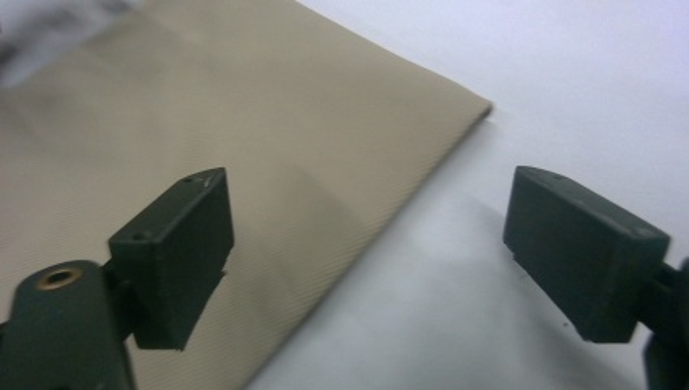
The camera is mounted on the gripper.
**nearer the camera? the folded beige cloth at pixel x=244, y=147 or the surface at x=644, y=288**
The surface at x=644, y=288 is the nearer one.

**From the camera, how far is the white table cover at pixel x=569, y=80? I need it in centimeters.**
Approximately 12.9cm.

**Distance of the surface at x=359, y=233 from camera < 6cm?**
No.

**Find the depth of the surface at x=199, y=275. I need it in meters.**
It's 0.077m away.

